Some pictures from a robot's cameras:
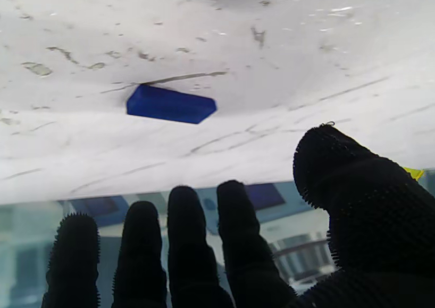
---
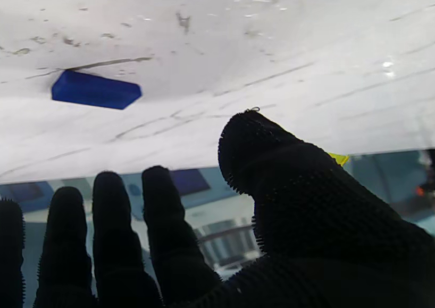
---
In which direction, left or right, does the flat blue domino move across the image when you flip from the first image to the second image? left
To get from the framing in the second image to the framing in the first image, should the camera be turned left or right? left
